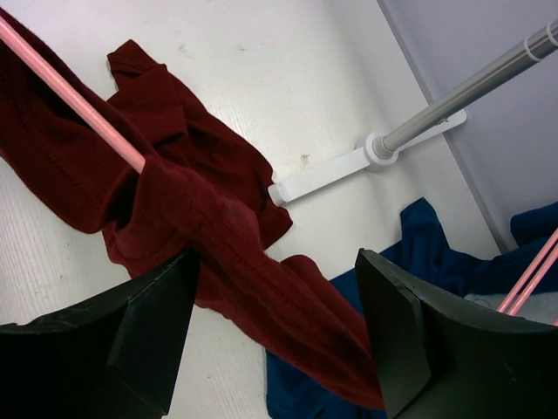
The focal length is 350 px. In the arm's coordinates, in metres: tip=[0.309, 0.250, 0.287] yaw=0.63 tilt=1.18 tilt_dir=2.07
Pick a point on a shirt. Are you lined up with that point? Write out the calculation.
Shirt: pixel (218, 228)
Going straight down, the gripper lands at: (211, 294)
Offset right in the picture ≈ -0.026 m (measured in the arm's xy plane; from this camera angle, the point appears right of the landing spot)
Offset up in the picture ≈ 0.008 m
Picture right, in the arm's axes = (cos(yaw), sin(yaw)) = (cos(0.63), sin(0.63)) = (0.808, 0.589)
Picture up, in the arm's axes = (-sin(yaw), cos(yaw)) = (-0.589, 0.808)
Move = offset right × picture right + offset up × picture up = -0.026 × (0.808, 0.589) + 0.008 × (-0.589, 0.808) = (-0.026, -0.009) m
Goal = tip + move = (0.309, 0.250) + (-0.026, -0.009) = (0.283, 0.241) m
Length of the move = √((-0.026)² + (-0.009)²) = 0.028 m
Lined up (within 0.02 m)? 0.028 ≥ 0.02, so no
